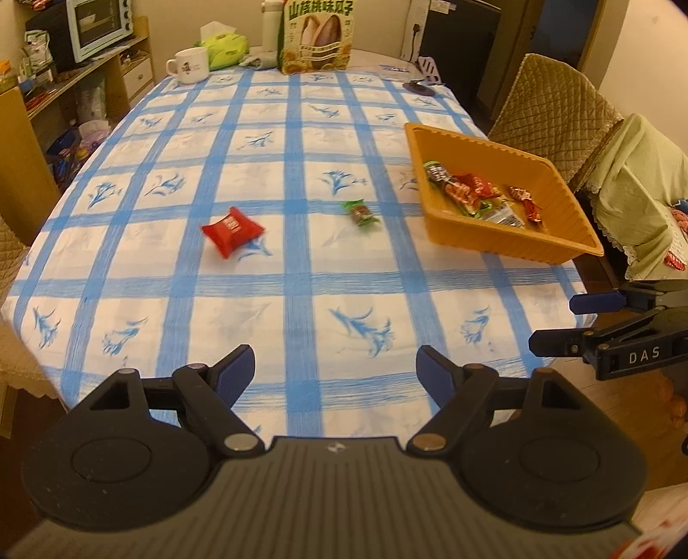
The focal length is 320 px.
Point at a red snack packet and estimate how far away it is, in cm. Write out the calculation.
Position in the image: (232, 231)
Edges: (224, 216), (244, 246)
Size in pixels = sqrt((244 - 224)^2 + (246 - 216)^2) = 36 px
Physical size: about 3.9 cm
Depth = focal length * physical size / size in pixels = 320 * 3.9 / 36 = 34.7 cm
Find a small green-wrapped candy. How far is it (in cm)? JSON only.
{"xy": [361, 212], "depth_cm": 37.4}
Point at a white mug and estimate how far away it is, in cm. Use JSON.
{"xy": [188, 64], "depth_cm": 59.4}
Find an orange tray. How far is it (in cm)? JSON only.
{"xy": [507, 247], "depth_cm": 35.4}
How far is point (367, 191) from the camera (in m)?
0.42
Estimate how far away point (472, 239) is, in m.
0.35
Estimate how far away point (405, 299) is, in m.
0.32
